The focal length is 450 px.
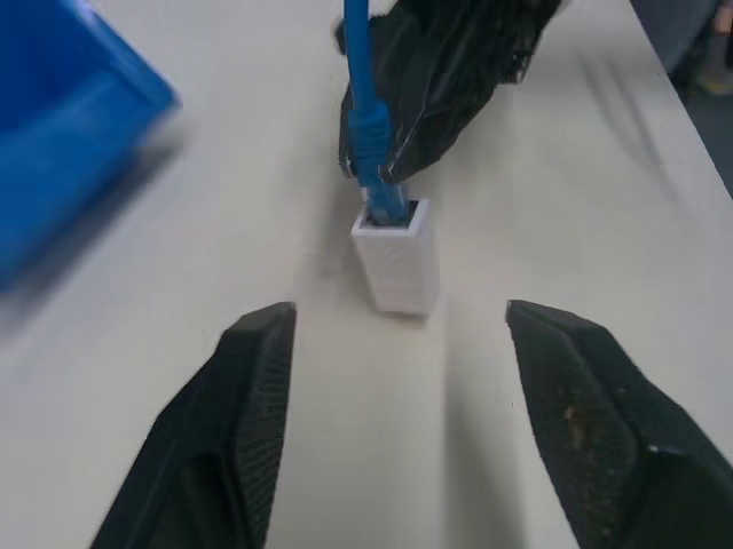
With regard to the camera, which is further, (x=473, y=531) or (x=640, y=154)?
(x=640, y=154)

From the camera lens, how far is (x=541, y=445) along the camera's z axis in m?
0.085

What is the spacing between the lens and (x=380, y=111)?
0.336 feet

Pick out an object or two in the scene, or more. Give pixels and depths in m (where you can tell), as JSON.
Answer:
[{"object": "white coupler", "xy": [396, 264], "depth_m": 0.137}, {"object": "blue cable", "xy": [364, 125]}]

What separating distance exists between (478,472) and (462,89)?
0.346 feet

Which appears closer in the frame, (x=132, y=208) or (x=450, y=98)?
(x=450, y=98)

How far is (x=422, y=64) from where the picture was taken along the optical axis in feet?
0.386

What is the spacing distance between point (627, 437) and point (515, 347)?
4.1cm

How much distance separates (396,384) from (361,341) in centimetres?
1.9

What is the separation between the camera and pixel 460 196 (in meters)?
0.197

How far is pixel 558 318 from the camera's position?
0.083 meters

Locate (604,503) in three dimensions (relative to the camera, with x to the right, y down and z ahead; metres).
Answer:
(0.035, 0.033, 0.065)

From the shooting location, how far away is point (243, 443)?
0.213 ft

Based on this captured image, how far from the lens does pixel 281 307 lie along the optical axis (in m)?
0.094

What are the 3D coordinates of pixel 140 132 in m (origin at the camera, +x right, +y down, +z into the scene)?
(-0.095, -0.061, 0.187)

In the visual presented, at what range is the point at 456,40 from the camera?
12.0cm

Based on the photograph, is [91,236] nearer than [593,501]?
No
